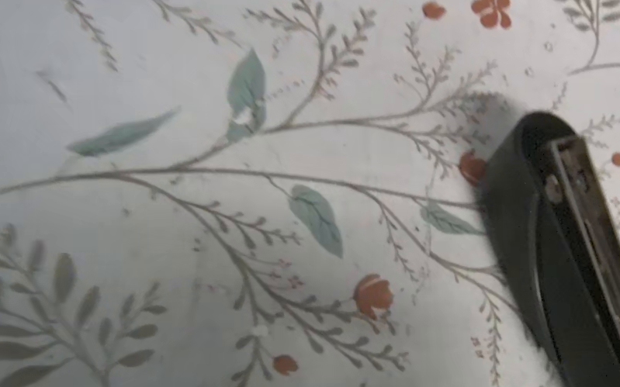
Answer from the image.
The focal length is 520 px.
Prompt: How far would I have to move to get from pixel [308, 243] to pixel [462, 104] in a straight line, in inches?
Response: Just about 2.7 inches.

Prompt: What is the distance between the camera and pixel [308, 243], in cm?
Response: Approximately 15.4 centimetres.

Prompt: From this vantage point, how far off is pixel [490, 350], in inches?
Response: 5.8 inches or so.

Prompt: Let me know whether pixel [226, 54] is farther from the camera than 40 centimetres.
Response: no

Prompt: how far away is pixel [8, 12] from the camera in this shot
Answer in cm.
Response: Looks like 16.9 centimetres.

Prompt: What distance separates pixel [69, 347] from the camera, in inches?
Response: It's about 5.5 inches away.

